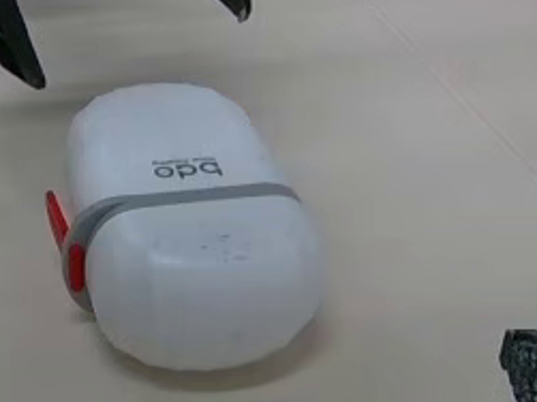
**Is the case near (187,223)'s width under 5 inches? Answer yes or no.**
yes

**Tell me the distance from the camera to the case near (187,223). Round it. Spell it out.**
nine inches

